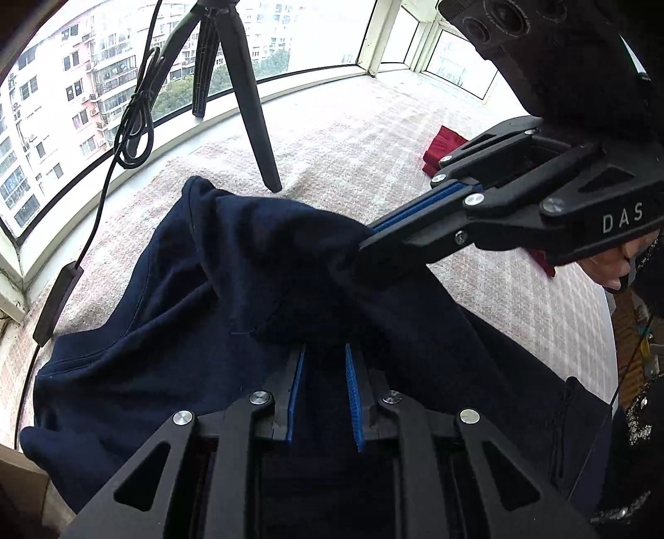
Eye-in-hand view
Give an estimate of the distance between the navy sweatshirt near [174, 298] and the point at [250, 279].
A. 11.5 centimetres B. 51.9 centimetres C. 24.4 centimetres D. 5.4 centimetres
D.

Determine whether the red garment near [444, 145] is positioned farther from the camera than the point at [250, 279].
A. No B. Yes
B.

Is it the tripod near [250, 104] or the pink checked blanket near [372, 137] that's farther from the camera?
A. the tripod B. the pink checked blanket
B.

Could you estimate how far the navy sweatshirt near [174, 298] is from the camera?
A. 12.2 centimetres B. 2.9 centimetres C. 5.9 centimetres
A.

How far is the tripod near [250, 104] away from the red garment near [444, 145]?
A. 13.8 centimetres B. 8.0 centimetres C. 41.1 centimetres D. 23.8 centimetres
D.

Can you see whether the point at [410, 283] or the point at [362, 79] is farther from the camera?
A. the point at [410, 283] B. the point at [362, 79]
B.

Where along the depth axis is the point at [358, 189], counting from the camera?
A. 19.8 centimetres B. 28.7 centimetres
A.

Where along the depth axis is the point at [363, 345], counting from the camera?
A. 6.0 centimetres B. 3.2 centimetres C. 11.3 centimetres D. 1.7 centimetres
C.

